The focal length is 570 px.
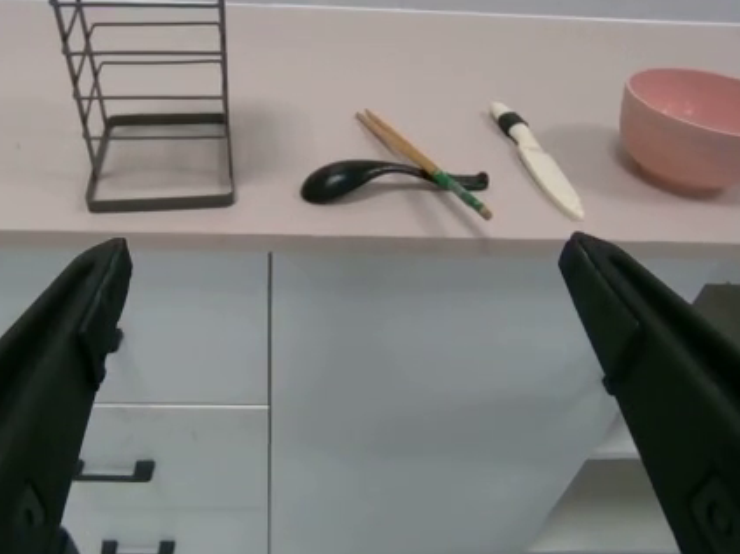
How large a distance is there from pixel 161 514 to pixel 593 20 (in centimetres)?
100.1

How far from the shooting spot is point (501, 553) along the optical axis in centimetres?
89.3

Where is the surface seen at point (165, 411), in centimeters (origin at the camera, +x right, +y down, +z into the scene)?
(-21.5, 14.2, 57.7)

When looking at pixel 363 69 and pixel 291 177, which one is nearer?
pixel 291 177

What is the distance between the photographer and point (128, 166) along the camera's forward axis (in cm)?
47.9

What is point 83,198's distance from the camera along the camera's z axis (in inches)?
17.39

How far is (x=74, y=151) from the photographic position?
496 millimetres

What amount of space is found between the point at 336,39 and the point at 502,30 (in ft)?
0.872

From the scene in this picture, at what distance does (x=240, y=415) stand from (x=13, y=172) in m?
0.320

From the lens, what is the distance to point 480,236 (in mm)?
458

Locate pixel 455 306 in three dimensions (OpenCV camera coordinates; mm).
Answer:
(76, 27, 520)

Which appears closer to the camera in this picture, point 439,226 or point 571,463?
point 439,226

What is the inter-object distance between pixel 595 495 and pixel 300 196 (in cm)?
81.9

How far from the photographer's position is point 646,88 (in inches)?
23.13

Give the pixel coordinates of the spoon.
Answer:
[363,177]

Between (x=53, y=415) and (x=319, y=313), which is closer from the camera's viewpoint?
(x=53, y=415)

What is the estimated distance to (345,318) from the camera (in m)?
0.515

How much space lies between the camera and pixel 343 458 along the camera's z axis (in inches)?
26.26
